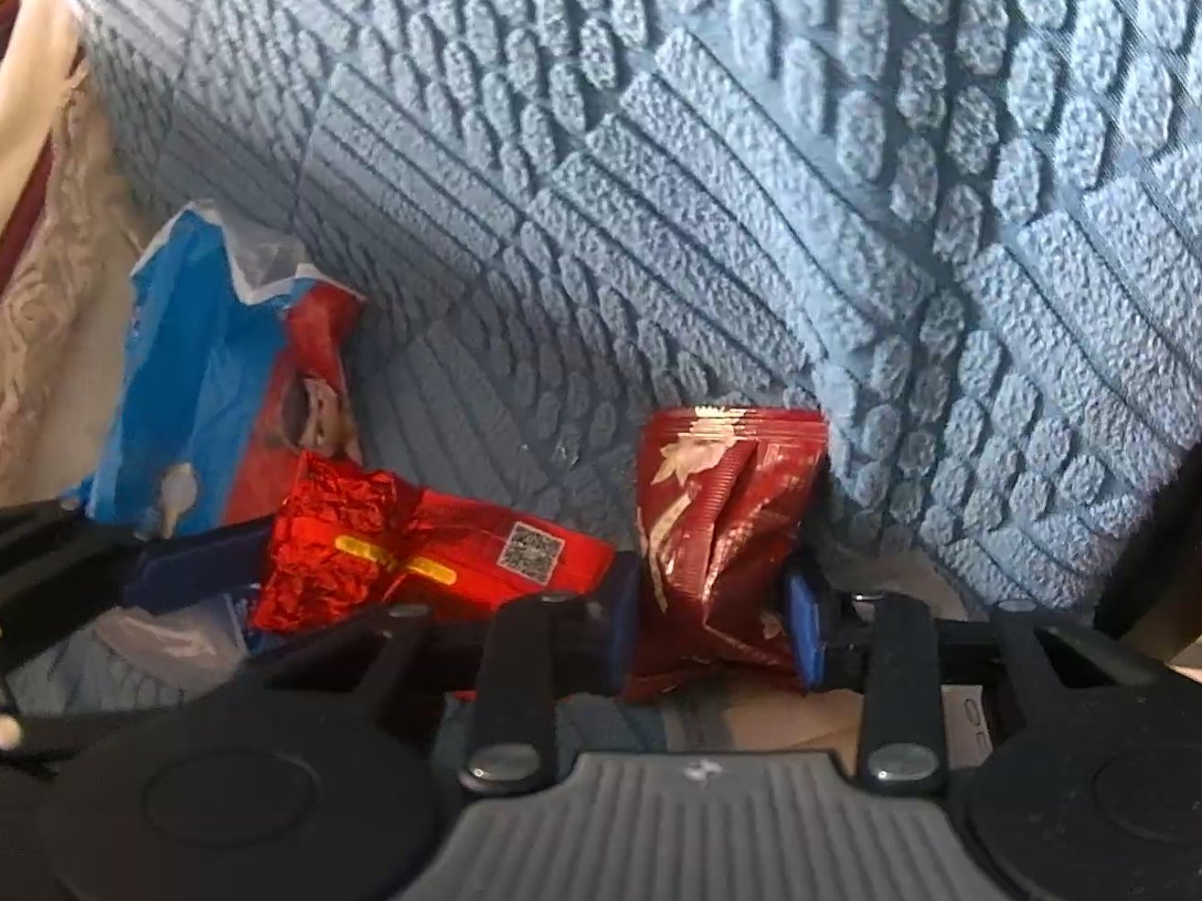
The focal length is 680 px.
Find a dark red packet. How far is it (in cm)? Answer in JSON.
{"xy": [722, 533], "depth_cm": 12.7}
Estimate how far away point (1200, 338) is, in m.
0.087
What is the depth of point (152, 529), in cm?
15.2
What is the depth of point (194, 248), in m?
0.172
